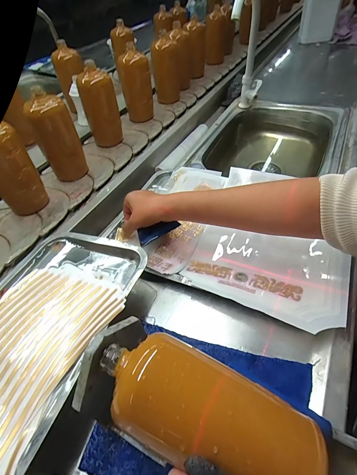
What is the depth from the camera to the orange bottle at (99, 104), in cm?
66.8
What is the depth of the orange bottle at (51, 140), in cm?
56.8
